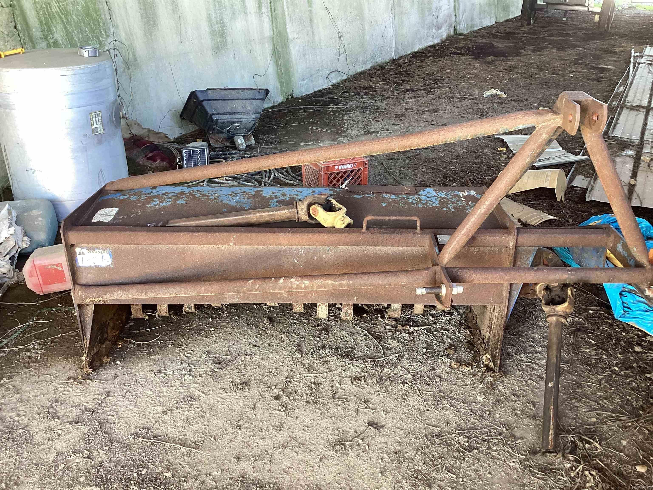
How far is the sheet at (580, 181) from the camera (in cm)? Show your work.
Edges: (572, 181), (589, 184)
Actual size: about 12.5 cm
Size in the image = sqrt((589 - 572)^2 + (184 - 181)^2) = 17 px
Focal length: about 580 px
Distance = focal length * actual size / size in the image = 580 * 12.5 / 17 = 426.5 cm
